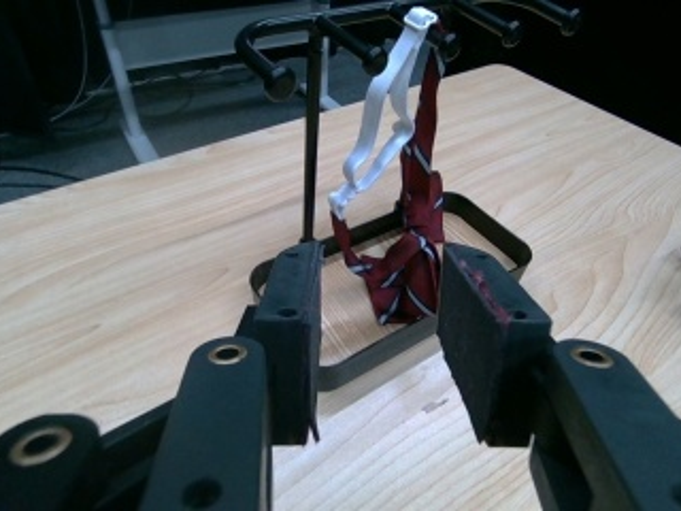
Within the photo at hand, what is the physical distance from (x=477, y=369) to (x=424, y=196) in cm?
22.6

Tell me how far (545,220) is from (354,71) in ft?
6.35

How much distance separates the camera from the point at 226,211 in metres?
0.41

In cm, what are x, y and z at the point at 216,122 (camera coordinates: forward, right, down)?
(174.8, -47.3, -50.5)

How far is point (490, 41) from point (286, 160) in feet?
4.01

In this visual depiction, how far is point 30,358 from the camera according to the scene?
29.6 centimetres

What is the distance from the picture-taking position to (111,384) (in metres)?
0.29

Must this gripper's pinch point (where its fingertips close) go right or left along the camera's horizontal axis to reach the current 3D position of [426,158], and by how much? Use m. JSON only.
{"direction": "right", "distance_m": 0.044}

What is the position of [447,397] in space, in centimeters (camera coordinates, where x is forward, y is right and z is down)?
(29.3, 6.8, 9.0)

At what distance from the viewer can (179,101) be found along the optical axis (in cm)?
185.4

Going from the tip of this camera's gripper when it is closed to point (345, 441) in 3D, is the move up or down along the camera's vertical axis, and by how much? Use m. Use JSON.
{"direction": "down", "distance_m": 0.102}

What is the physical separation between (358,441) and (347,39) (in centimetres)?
21.7

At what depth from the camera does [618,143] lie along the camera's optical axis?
20.91 inches

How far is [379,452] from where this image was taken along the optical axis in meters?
0.27

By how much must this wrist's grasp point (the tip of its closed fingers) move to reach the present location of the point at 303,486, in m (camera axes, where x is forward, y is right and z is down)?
(0.138, -0.029, 0.119)

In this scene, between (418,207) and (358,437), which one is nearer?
(358,437)

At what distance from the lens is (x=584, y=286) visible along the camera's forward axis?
36.8 cm

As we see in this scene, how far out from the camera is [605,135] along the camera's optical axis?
0.55m

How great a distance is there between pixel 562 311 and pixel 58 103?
1.99 metres

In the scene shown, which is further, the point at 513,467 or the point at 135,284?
the point at 135,284

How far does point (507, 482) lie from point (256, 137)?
15.64 inches

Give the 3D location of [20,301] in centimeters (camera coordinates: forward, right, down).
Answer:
(32.7, -23.0, 3.3)

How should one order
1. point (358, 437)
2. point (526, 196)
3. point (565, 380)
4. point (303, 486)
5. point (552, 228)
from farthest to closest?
point (526, 196) > point (552, 228) > point (358, 437) > point (303, 486) > point (565, 380)

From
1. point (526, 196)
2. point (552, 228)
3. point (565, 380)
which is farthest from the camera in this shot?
point (526, 196)

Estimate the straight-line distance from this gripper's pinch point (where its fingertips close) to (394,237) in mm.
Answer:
272

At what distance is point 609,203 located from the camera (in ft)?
1.47
